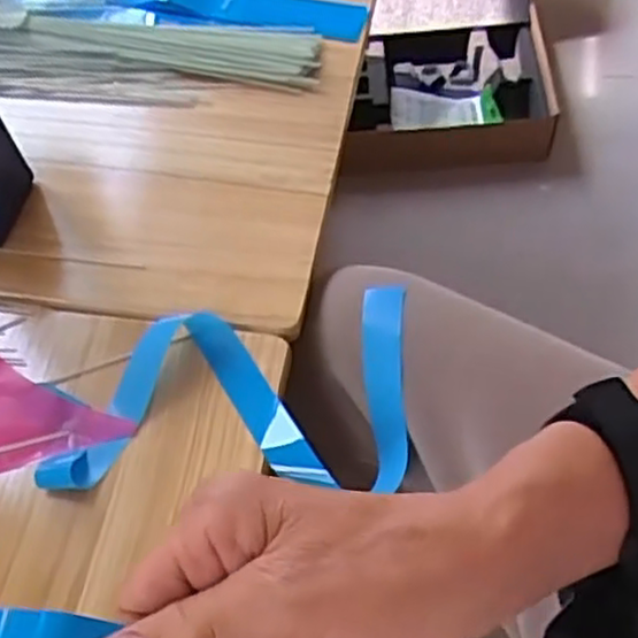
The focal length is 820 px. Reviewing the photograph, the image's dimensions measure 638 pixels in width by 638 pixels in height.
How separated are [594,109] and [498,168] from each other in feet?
0.590

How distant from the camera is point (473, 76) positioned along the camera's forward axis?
138.1cm

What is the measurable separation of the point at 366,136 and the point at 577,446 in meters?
1.044

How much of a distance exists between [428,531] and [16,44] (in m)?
0.597

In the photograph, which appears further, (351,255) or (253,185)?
(351,255)

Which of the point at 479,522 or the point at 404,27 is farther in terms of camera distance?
the point at 404,27

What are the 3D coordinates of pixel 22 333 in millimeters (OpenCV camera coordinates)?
(-196, 12, 539)

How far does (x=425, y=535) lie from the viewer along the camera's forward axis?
229 mm

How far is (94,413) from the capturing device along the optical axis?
49.8 centimetres

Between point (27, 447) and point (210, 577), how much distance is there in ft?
0.966

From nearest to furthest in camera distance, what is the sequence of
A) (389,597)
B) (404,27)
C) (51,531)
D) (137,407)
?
1. (389,597)
2. (51,531)
3. (137,407)
4. (404,27)

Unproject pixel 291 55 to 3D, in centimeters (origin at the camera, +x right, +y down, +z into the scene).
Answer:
(-2.2, -19.2, 65.8)

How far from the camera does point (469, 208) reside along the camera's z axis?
1.278 m

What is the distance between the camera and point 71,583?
44.5 centimetres

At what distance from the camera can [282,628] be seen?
215 millimetres

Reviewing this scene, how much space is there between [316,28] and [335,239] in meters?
0.568

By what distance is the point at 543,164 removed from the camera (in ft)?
4.255

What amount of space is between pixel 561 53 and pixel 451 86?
18.3cm

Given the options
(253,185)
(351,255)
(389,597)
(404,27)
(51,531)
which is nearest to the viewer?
(389,597)

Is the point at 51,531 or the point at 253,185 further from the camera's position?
the point at 253,185

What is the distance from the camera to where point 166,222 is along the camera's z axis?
0.586 metres

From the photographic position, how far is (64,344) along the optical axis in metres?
0.541

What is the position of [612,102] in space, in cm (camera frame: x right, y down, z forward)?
(44.5, -31.8, 134.0)
